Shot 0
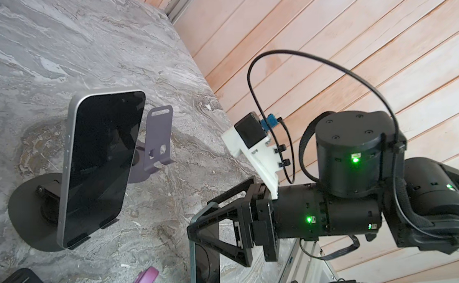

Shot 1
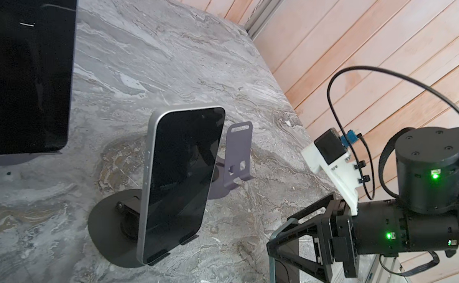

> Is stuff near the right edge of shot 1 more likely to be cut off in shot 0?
no
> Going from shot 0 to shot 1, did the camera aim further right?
no
